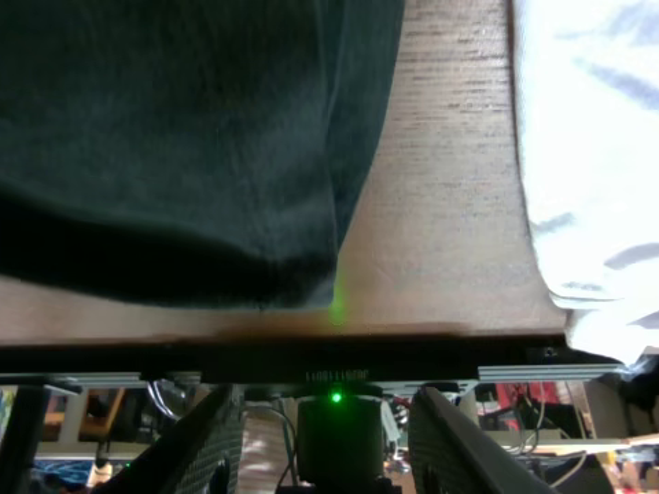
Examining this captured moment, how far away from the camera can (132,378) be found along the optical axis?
0.331 m

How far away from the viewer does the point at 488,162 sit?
0.138m

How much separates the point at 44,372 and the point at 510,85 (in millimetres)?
361

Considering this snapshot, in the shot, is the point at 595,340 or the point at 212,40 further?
the point at 595,340

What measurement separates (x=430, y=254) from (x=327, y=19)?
5.02 inches

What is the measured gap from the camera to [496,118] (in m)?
0.122

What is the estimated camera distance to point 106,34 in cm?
7.8

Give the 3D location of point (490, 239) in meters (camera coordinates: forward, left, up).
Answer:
(0.183, -0.066, 0.003)

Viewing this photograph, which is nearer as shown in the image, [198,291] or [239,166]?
[239,166]

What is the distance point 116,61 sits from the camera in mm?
83

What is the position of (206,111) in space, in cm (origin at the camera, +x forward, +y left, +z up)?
(9.2, 2.6, 2.8)

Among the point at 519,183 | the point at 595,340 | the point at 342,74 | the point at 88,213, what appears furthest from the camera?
the point at 595,340

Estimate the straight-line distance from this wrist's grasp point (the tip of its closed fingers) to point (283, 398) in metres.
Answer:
0.253

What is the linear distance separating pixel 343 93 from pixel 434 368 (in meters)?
0.247

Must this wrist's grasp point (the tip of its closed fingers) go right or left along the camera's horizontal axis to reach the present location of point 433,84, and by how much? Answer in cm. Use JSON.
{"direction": "right", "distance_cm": 2.7}

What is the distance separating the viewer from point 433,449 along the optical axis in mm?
80

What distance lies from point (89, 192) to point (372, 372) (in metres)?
0.238

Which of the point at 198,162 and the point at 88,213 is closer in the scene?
the point at 198,162

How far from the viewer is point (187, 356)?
32.1 centimetres

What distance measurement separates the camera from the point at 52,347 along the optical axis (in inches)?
12.99

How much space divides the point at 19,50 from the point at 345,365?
0.889ft

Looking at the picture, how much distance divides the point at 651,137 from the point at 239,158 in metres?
0.096

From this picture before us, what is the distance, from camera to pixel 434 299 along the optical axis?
24.4cm

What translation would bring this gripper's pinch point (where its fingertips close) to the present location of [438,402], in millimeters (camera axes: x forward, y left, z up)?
(-12, -22, 6)

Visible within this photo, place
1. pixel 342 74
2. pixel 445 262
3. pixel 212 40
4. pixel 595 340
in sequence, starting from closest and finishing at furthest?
pixel 212 40, pixel 342 74, pixel 445 262, pixel 595 340

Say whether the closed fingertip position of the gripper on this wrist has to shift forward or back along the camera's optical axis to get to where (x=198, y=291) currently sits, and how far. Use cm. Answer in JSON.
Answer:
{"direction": "forward", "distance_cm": 5.1}

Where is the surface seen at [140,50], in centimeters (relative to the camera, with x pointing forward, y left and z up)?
(8.1, 3.5, 3.6)
